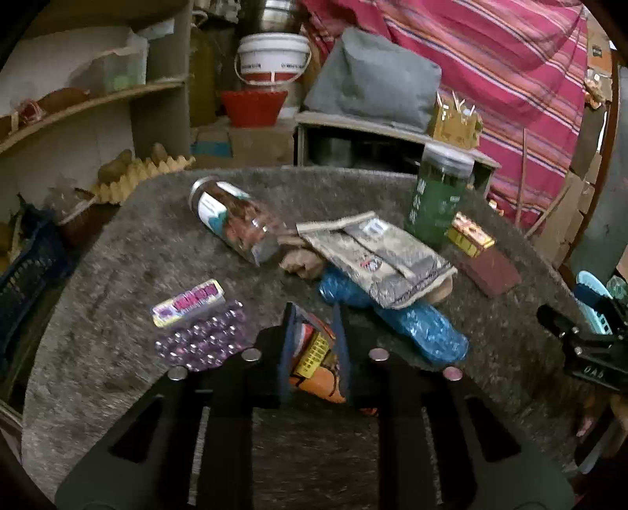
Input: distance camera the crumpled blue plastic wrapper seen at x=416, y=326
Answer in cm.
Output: The crumpled blue plastic wrapper seen at x=416, y=326 is at a depth of 16.3cm.
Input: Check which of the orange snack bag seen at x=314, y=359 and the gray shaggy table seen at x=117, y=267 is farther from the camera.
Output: In terms of distance to the camera, between the orange snack bag seen at x=314, y=359 and the gray shaggy table seen at x=117, y=267 the larger belongs to the gray shaggy table.
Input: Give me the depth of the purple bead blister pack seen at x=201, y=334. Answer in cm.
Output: In this image, the depth of the purple bead blister pack seen at x=201, y=334 is roughly 16.4cm.
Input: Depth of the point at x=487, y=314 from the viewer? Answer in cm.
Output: The depth of the point at x=487, y=314 is 20.6cm.
